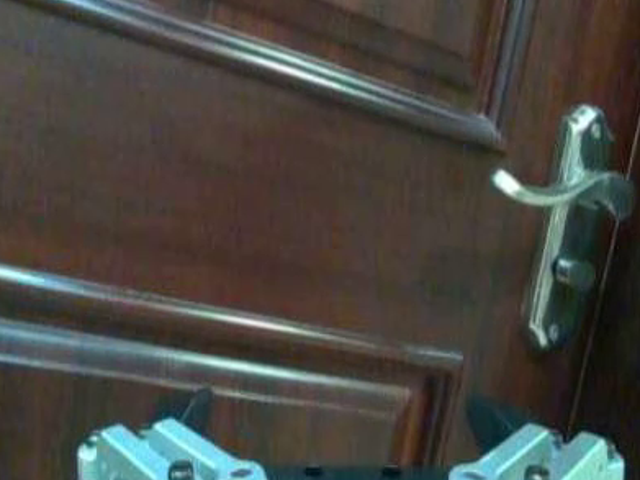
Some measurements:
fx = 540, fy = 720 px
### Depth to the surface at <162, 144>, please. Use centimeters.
about 33.4 cm

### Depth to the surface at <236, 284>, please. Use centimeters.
about 36.0 cm

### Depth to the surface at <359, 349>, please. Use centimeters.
about 39.2 cm

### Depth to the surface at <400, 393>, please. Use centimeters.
about 40.8 cm

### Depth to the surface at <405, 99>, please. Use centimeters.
about 37.1 cm

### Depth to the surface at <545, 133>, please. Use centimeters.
about 40.4 cm

